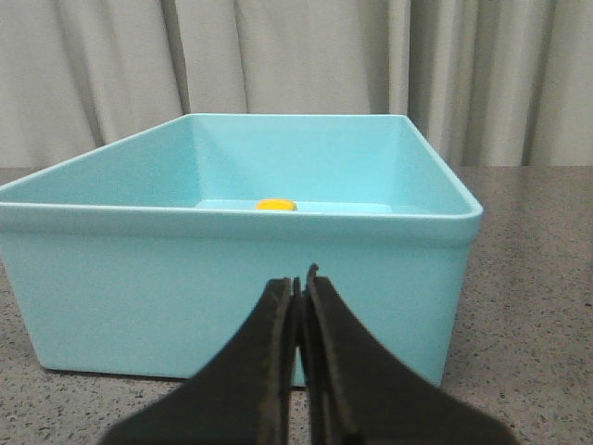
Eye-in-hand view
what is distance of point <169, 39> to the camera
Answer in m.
0.647
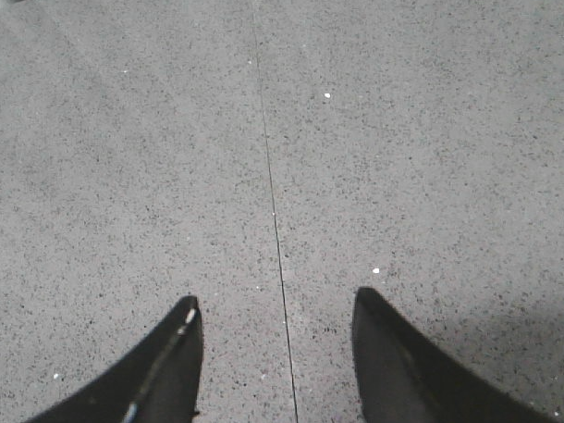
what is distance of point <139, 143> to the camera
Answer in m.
0.462
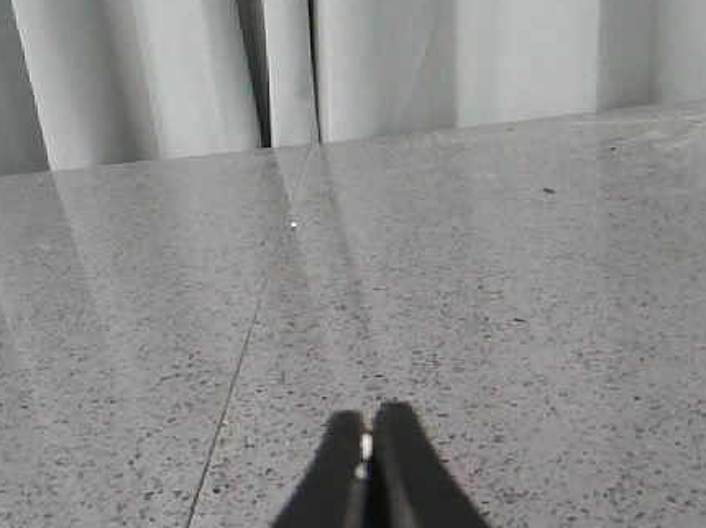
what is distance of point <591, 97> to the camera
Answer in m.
0.670
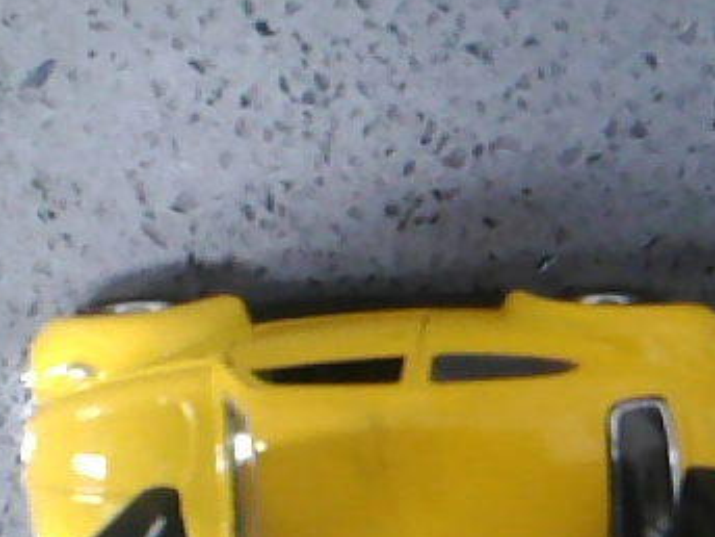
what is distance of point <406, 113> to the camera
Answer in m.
0.154
